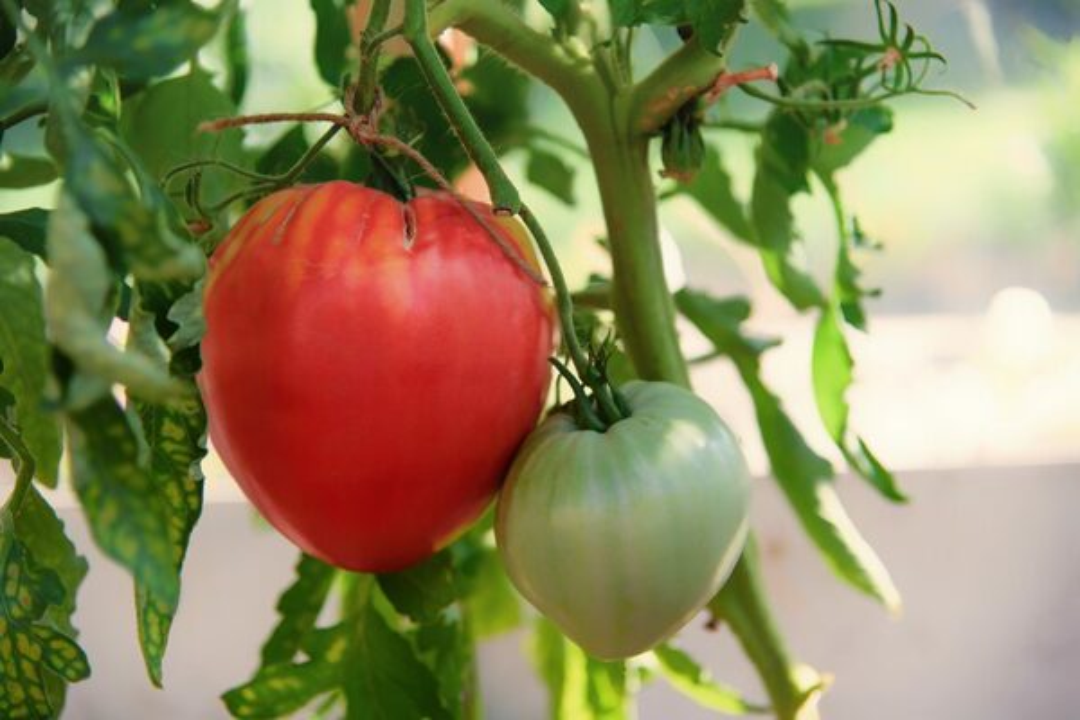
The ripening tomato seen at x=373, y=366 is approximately 9.1 cm in width.
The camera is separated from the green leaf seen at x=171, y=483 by 54.0 cm.
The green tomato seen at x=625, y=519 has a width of 6.7 cm.
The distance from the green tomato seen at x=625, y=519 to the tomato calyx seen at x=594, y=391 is 4.3 cm.
